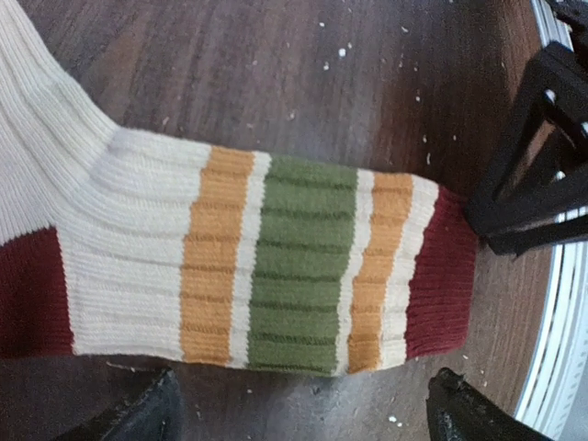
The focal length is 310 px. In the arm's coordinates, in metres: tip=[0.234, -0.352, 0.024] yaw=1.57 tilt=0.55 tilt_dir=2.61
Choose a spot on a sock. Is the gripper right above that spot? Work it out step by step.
Sock: at (150, 243)
Going straight down, the gripper lands at: (296, 377)
Offset right in the image ≈ -0.049 m
Offset up in the image ≈ 0.048 m
Image right, in the arm's axes = (cos(yaw), sin(yaw)) = (cos(1.57), sin(1.57)) = (0.001, 1.000)
Image up, in the arm's axes = (-sin(yaw), cos(yaw)) = (-1.000, 0.001)
Move = offset right × image right + offset up × image up = -0.049 × (0.001, 1.000) + 0.048 × (-1.000, 0.001) = (-0.048, -0.049) m
Goal = tip + move = (0.234, -0.352) + (-0.048, -0.049) = (0.186, -0.401) m
Distance to move = √((-0.048)² + (-0.049)²) = 0.069 m
Lined up (within 0.02 m)? 0.069 ≥ 0.02, so no
